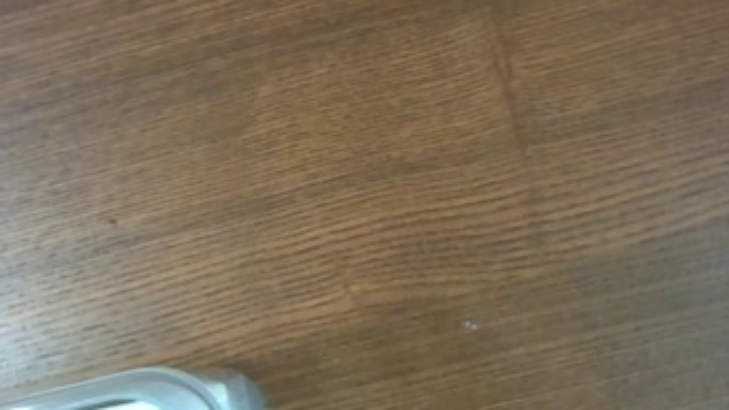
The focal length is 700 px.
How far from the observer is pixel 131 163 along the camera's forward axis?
0.885ft

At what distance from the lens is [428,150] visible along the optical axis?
0.265 meters

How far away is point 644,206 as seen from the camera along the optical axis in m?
0.258

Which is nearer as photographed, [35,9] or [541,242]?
[541,242]

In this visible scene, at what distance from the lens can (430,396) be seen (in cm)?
25.4

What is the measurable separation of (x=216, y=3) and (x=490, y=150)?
0.120 metres

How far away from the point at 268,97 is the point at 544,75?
0.105m

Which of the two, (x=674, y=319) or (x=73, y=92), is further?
(x=73, y=92)

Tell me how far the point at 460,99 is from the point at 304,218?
0.245 ft

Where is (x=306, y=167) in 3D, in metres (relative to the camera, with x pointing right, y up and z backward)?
(-0.022, 0.014, -0.266)

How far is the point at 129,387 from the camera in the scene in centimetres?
16.4

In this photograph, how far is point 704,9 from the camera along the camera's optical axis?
0.266 m

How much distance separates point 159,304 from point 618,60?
7.78 inches

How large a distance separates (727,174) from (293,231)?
0.165 meters

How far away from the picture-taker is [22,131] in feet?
0.898

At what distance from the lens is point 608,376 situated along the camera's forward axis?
252 mm

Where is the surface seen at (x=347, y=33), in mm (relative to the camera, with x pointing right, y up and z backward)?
(-6, 66, -271)

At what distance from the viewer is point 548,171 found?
10.29 inches

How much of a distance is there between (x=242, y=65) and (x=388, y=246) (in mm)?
89

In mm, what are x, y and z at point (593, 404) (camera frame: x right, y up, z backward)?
(85, -74, -251)
